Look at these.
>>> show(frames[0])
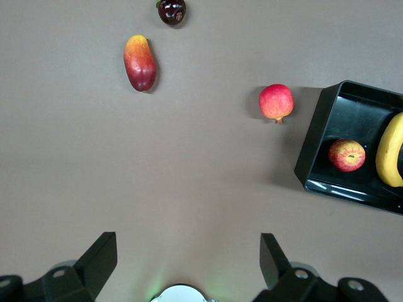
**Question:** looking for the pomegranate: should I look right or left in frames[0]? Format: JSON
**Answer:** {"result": "right"}

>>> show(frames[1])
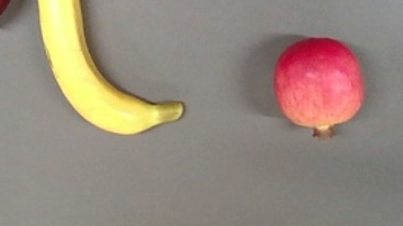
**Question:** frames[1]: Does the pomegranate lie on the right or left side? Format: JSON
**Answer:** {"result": "right"}

